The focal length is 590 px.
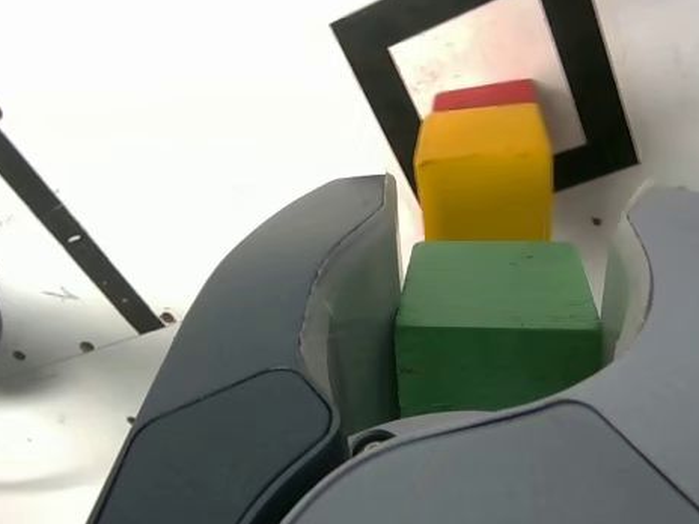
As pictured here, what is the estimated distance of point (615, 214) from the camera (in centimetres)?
25.8

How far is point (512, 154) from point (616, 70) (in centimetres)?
9.0

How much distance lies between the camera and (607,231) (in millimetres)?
264

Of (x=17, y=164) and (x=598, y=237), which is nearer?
(x=598, y=237)

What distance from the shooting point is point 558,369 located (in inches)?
4.37

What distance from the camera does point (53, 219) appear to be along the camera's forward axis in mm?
318

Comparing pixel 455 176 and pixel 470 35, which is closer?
pixel 455 176

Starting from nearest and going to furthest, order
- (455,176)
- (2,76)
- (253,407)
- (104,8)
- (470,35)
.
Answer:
(253,407), (455,176), (470,35), (104,8), (2,76)

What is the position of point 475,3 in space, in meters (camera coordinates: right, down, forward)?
(0.049, -0.100, 0.219)

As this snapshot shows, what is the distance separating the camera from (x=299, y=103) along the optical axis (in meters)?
0.256

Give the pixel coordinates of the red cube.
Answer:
(487,98)

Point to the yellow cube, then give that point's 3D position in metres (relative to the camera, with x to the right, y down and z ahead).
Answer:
(484, 175), at (0.041, -0.026, 0.174)

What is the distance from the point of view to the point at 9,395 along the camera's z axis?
1.351ft

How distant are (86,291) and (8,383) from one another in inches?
4.57

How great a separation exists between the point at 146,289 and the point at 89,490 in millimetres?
218

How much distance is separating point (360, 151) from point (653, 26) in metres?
0.129

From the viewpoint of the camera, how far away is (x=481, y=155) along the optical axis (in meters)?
0.172

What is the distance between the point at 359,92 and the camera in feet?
0.814

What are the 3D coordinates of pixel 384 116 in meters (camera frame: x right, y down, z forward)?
(0.016, -0.063, 0.252)
